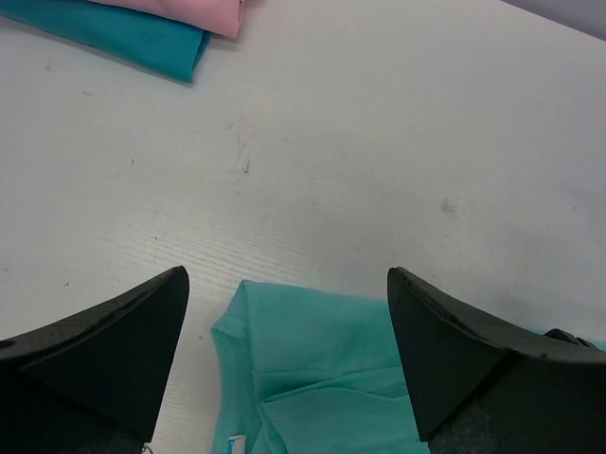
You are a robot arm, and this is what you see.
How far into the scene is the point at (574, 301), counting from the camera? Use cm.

The depth is 35.8 centimeters.

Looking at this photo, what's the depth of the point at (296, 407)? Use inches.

Depth: 11.0 inches.

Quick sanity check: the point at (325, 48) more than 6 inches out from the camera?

yes

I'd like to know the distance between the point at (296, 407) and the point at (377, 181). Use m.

roughly 0.206 meters

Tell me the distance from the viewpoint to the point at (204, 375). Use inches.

Estimated at 11.6 inches.

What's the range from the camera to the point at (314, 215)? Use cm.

It's 33.3 centimeters away.

